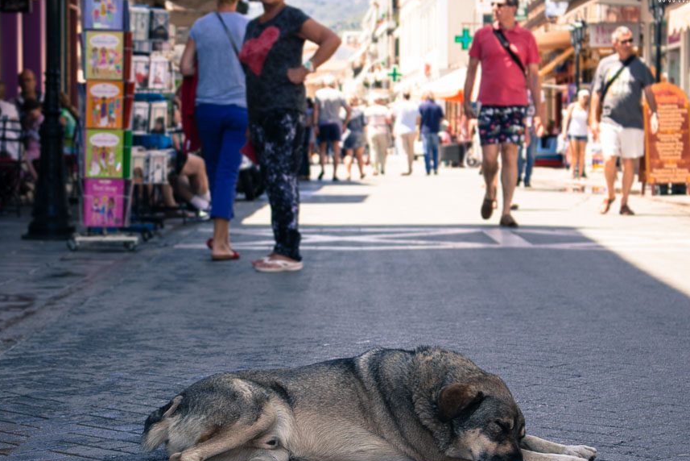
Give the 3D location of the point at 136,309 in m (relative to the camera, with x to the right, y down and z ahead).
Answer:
(-1.22, 0.46, 8.26)

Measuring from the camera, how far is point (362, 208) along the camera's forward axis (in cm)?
1770

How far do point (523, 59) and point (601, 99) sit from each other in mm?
2765

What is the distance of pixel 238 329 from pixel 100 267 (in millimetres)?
3442

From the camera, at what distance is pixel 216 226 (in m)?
10.9

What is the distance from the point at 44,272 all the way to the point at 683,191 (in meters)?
12.2

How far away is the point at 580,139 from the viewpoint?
27.4m

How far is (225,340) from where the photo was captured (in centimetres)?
704

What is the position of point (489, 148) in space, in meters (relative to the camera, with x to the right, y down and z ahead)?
(1.41, -0.80, 13.72)

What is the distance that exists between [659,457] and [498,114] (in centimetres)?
936

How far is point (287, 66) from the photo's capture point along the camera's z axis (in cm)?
1007

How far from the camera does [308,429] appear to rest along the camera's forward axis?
4451 millimetres

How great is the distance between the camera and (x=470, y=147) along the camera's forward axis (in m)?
39.4

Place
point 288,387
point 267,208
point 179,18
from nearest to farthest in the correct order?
point 288,387, point 267,208, point 179,18

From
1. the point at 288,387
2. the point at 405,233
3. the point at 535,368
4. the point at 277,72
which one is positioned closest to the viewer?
the point at 288,387

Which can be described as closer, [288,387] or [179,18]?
[288,387]

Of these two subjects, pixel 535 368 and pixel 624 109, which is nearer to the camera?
pixel 535 368

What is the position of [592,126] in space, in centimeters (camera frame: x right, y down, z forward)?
(290, -122, 1643)

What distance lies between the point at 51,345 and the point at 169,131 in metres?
8.71

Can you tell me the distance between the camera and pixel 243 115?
35.2 ft

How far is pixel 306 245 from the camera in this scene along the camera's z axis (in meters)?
12.3

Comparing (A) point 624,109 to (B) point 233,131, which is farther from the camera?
(A) point 624,109

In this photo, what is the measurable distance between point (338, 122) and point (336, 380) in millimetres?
23923
